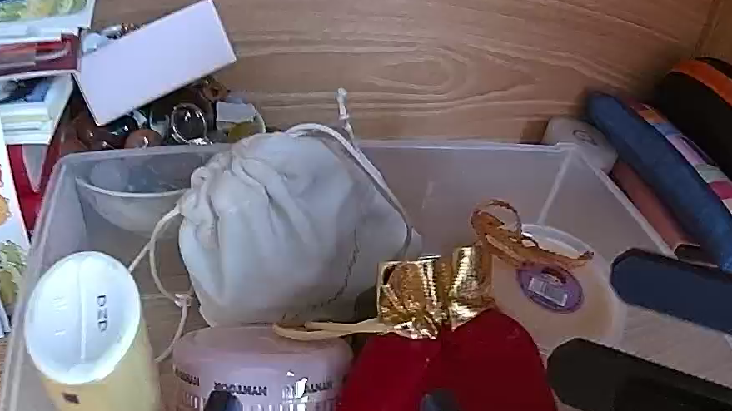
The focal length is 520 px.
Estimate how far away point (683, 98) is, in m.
0.327
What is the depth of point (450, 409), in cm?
10.6
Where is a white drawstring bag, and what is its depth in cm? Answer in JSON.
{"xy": [290, 223], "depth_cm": 18.1}
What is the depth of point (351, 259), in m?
0.200
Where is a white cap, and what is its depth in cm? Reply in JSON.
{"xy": [82, 317], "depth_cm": 9.7}
